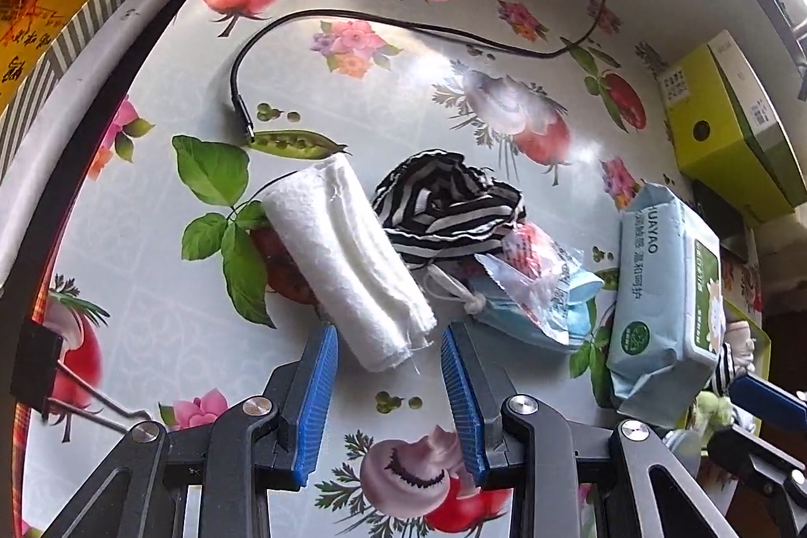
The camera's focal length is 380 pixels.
Not the pixel distance, the real one: how far is the blue face mask pack at (537, 305) from the black-and-white striped cloth at (447, 206)? 2.6 inches
distance camera the blue face mask pack 6.8 inches
Do you know how wide the folded white towel is? 1.7 inches
What is the longest dimension of the folded white towel? 4.1 inches
